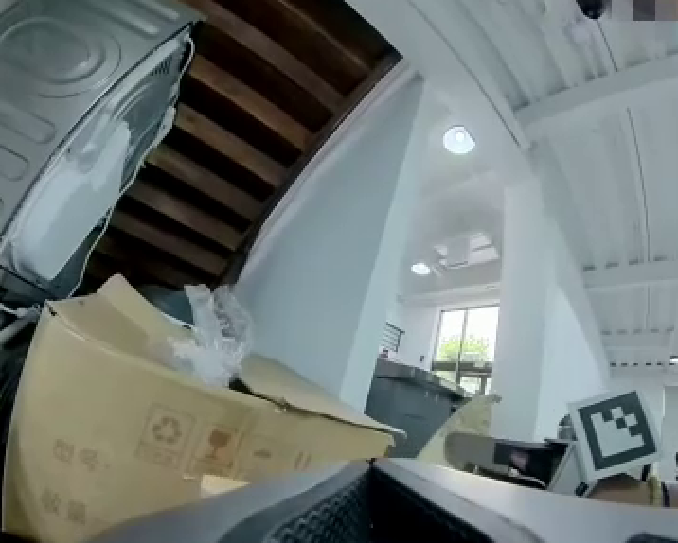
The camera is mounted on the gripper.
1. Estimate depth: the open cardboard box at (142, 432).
Around 25.3cm.
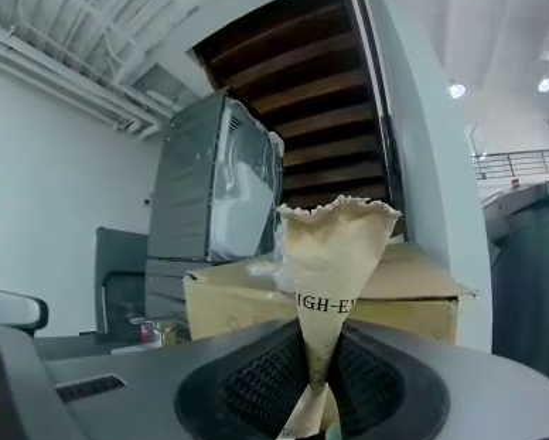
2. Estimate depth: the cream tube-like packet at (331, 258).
Around 7.8cm.
